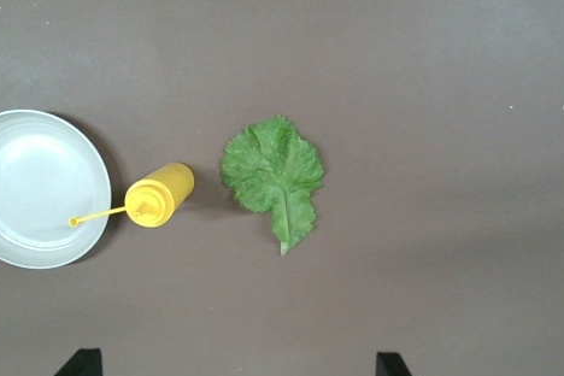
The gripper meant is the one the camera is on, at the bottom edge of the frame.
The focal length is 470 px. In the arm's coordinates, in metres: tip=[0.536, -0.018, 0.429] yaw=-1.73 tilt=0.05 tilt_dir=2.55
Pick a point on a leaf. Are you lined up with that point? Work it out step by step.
Leaf: at (274, 174)
Spot straight below the gripper: (268, 190)
Offset right in the picture ≈ 0.007 m
Offset up in the picture ≈ 0.019 m
Picture right, in the arm's axes = (cos(yaw), sin(yaw)) = (cos(-1.73), sin(-1.73)) = (-0.159, -0.987)
Picture up, in the arm's axes = (-sin(yaw), cos(yaw)) = (0.987, -0.159)
Move = offset right × picture right + offset up × picture up = 0.007 × (-0.159, -0.987) + 0.019 × (0.987, -0.159) = (0.018, -0.010) m
New position = tip + move = (0.536, -0.018) + (0.018, -0.010) = (0.554, -0.028) m
Length of the move = √(0.018² + (-0.010)²) = 0.021 m
Lined up (within 0.02 m)? 0.021 ≥ 0.02, so no
